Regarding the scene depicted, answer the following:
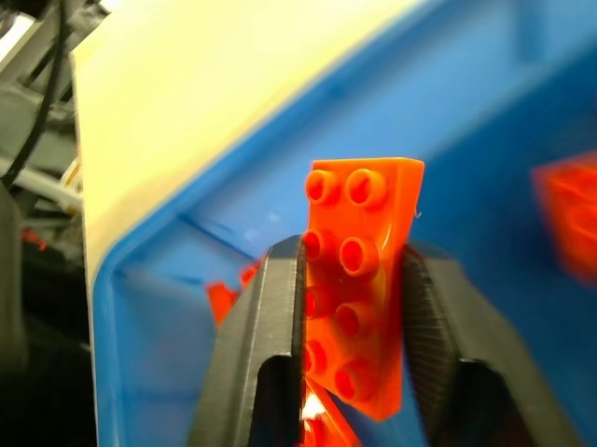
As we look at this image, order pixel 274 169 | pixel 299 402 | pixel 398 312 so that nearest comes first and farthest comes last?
pixel 299 402 < pixel 398 312 < pixel 274 169

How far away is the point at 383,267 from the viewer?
0.273ft

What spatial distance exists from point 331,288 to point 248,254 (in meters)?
0.07

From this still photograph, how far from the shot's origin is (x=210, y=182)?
13.1 centimetres

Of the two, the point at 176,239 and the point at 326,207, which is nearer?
the point at 326,207

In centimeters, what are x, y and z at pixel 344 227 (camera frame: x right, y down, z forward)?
(1.3, 0.1, 9.1)

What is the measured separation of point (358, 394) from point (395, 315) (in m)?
0.02

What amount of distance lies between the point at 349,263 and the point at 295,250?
1.3cm

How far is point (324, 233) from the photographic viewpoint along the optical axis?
0.314 feet

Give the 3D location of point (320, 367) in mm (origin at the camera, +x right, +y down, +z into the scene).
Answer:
(7, 37, 95)

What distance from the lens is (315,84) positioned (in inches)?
4.79

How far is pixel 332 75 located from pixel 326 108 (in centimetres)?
1.1

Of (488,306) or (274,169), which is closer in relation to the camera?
(488,306)

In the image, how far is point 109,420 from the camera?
0.360 ft

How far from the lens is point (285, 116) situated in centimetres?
12.5

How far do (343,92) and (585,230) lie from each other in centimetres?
8.5

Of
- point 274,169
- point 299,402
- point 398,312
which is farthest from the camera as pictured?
point 274,169

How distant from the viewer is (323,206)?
9.7cm

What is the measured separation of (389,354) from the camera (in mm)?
86

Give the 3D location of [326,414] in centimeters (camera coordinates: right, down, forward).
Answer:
(1.0, 6.1, 11.6)

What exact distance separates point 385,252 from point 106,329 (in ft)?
0.34

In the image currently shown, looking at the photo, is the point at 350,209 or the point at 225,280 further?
the point at 225,280

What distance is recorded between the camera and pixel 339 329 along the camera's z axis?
91 millimetres
